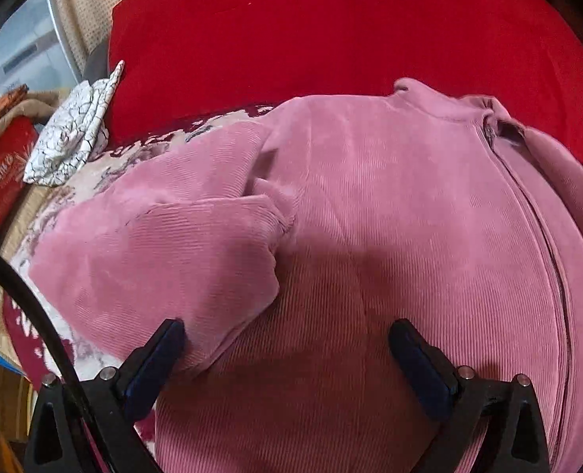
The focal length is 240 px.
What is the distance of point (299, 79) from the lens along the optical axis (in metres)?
0.314

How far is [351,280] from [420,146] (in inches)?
5.37

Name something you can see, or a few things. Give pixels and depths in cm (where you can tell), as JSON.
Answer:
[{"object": "red throw", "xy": [325, 39]}, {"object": "white patterned cushion", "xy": [72, 134]}, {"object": "pink corduroy zip jacket", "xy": [385, 225], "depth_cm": 12.8}]

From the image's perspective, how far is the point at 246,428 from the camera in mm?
78

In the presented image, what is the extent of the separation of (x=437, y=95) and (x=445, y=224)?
0.638 feet

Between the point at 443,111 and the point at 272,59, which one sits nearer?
the point at 443,111

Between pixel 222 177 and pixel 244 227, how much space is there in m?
0.048

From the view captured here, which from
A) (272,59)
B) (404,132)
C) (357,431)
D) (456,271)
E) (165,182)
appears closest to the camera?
(357,431)

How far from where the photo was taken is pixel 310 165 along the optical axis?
0.565 ft

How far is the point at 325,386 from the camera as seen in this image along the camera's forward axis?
86 mm

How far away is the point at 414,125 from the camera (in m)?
0.193

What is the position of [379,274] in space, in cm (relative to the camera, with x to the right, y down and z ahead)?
(4.4, 1.9, 11.3)

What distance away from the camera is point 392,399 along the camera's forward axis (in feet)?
0.250

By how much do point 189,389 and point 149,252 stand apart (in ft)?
0.242

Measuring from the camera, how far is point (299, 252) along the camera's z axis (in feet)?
0.429

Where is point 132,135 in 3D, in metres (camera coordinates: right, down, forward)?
(-0.343, -0.227, 0.412)

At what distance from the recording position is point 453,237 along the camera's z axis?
0.111 meters
